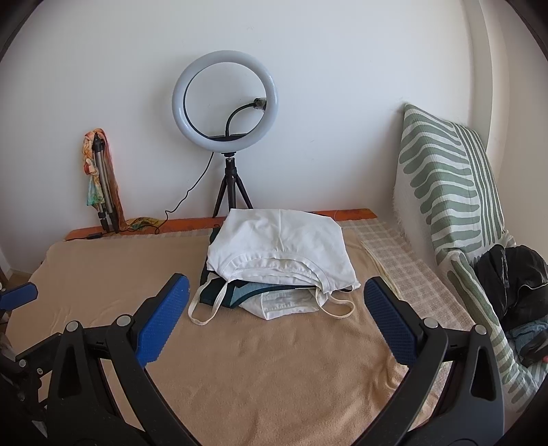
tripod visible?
Yes

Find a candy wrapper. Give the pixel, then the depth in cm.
Not in this picture

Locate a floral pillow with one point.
Not found

